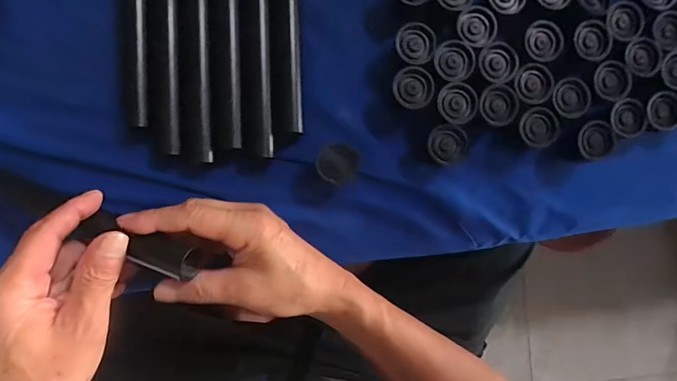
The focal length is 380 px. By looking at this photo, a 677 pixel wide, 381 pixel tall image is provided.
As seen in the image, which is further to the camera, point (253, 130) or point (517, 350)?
point (517, 350)

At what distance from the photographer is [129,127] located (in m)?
0.313

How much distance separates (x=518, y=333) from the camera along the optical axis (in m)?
1.052

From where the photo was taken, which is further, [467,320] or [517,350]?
[517,350]

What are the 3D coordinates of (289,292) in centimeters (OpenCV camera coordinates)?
(-3.5, 7.3, 27.0)

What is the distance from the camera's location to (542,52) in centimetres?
32.4

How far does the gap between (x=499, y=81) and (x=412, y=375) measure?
0.828 ft

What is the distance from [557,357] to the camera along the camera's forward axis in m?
1.163

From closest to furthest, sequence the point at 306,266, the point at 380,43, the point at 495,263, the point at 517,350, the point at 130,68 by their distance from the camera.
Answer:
the point at 306,266, the point at 130,68, the point at 380,43, the point at 495,263, the point at 517,350

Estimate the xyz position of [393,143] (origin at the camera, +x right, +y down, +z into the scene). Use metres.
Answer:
(0.051, -0.043, 0.346)

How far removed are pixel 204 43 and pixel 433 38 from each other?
19.3 centimetres

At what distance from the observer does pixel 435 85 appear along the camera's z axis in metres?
0.318

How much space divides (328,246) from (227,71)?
6.93 inches

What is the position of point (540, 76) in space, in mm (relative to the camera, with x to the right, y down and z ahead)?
(173, -98, 325)

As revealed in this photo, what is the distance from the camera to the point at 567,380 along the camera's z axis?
3.684 ft

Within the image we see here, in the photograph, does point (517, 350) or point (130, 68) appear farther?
point (517, 350)

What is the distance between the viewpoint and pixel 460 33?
32.2cm

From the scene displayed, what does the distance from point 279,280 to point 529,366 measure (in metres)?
1.052

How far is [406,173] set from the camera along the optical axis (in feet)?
1.153

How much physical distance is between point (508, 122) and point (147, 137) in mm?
306

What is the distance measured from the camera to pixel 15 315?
0.206 meters

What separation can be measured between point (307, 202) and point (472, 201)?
0.507 feet

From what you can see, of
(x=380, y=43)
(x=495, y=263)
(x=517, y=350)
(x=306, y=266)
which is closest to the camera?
(x=306, y=266)
